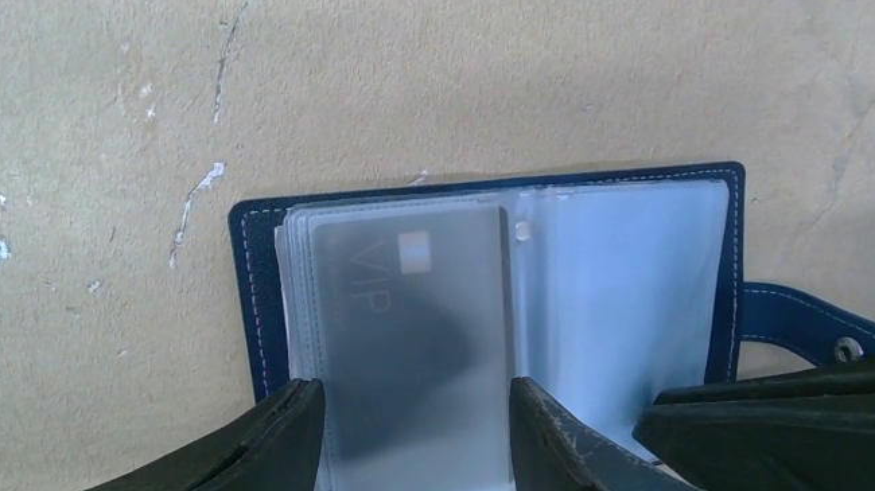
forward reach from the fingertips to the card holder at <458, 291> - 2.9 centimeters.
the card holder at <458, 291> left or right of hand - Right.
